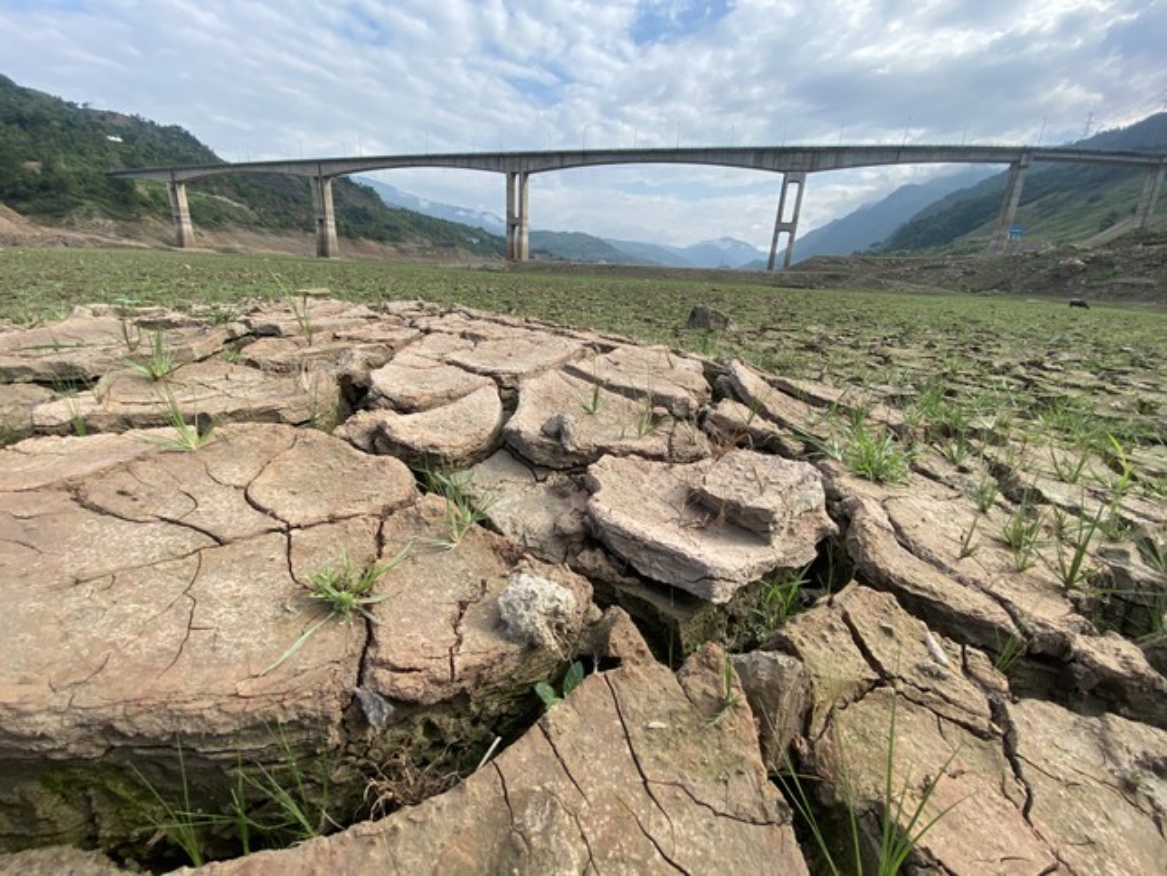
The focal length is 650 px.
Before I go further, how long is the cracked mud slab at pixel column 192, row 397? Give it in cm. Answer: 45.2
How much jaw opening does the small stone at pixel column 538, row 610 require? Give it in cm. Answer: 5.9
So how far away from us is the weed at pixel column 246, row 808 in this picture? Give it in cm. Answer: 50.1
